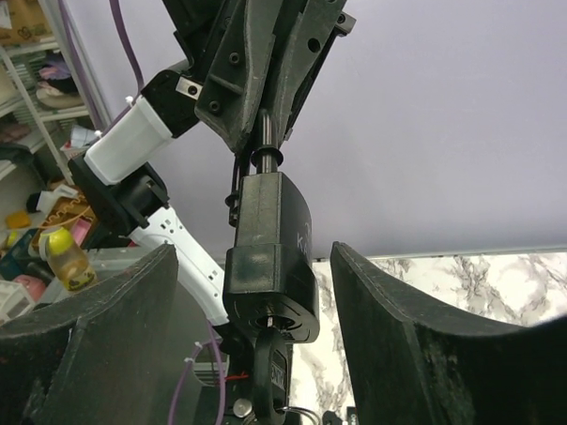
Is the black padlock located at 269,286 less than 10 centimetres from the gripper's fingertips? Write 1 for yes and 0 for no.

1

